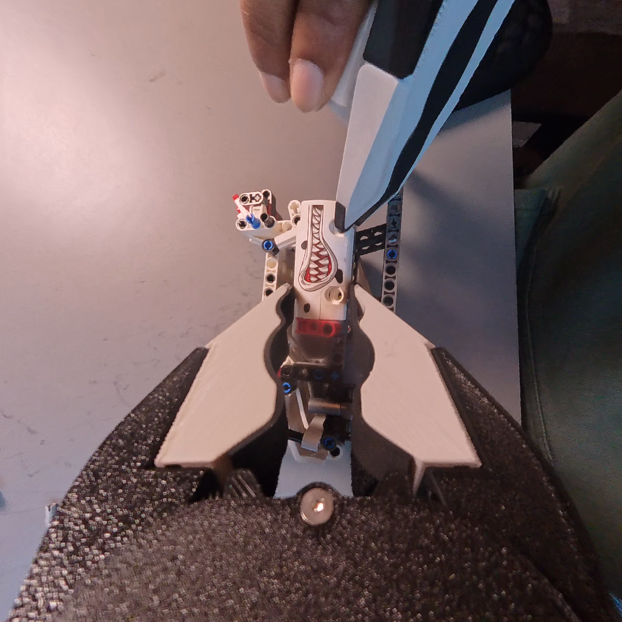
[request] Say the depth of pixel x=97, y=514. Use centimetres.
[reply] Measured from the camera, pixel x=97, y=514 is 5.5 cm away.
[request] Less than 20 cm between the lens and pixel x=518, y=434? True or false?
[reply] True
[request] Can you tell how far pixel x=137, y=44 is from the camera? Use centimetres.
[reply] Pixel x=137, y=44 is at a depth of 21.9 cm.
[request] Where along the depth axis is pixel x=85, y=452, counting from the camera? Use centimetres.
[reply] From the viewpoint of this photo, pixel x=85, y=452 is 19.6 cm away.
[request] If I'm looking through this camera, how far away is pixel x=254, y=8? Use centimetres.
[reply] The distance from the camera to pixel x=254, y=8 comes out to 8.8 cm.
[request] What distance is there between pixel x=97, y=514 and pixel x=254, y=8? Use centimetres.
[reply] The segment joining pixel x=97, y=514 and pixel x=254, y=8 has a length of 13.0 cm.
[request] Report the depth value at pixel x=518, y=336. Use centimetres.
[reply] The camera is separated from pixel x=518, y=336 by 21.9 cm.
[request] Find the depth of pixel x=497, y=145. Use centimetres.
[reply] The camera sees pixel x=497, y=145 at a depth of 22.8 cm.
